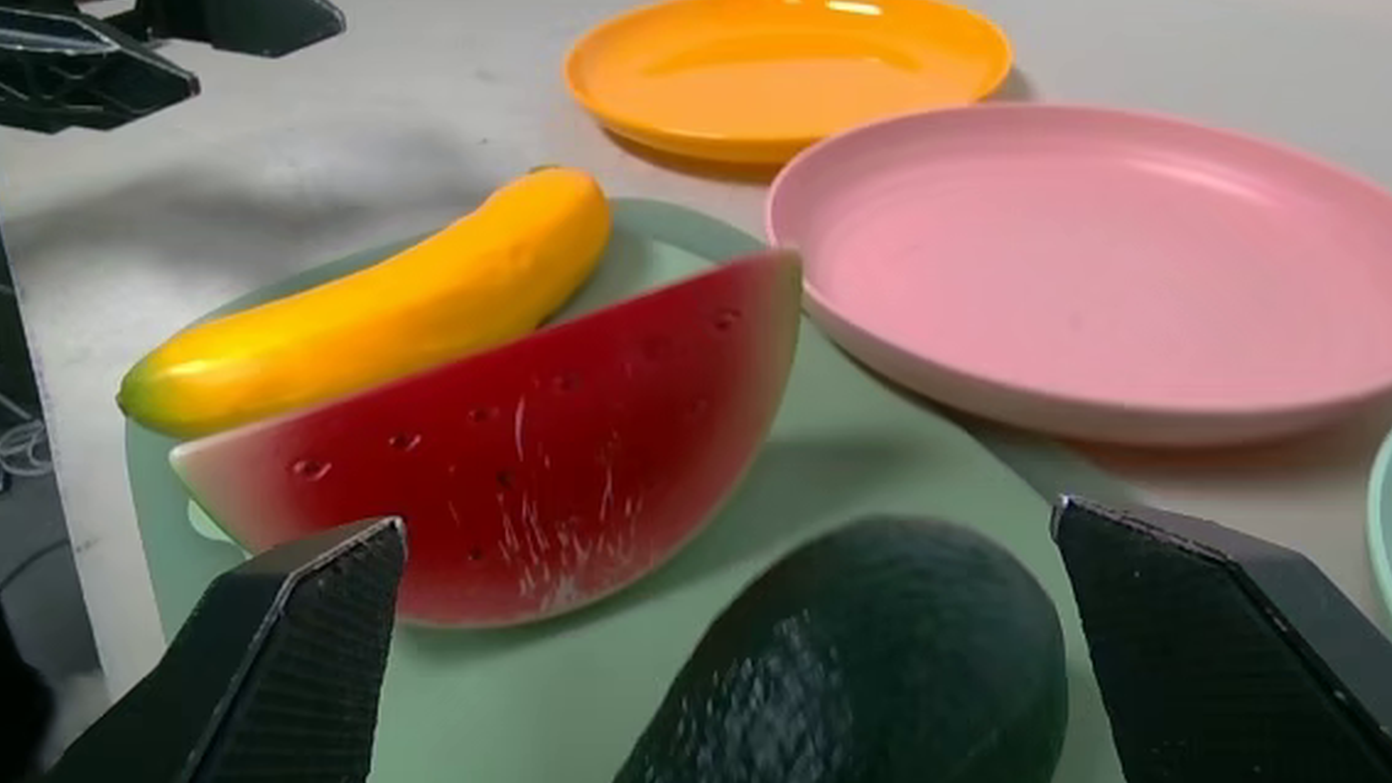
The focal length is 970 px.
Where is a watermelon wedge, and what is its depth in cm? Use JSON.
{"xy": [551, 462], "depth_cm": 18.9}
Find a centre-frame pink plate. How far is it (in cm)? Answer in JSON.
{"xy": [1064, 271], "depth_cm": 28.6}
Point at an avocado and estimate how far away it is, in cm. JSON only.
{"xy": [858, 732], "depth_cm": 12.6}
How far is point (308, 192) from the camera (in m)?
0.399
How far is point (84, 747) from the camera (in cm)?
6.1
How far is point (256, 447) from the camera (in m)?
0.174
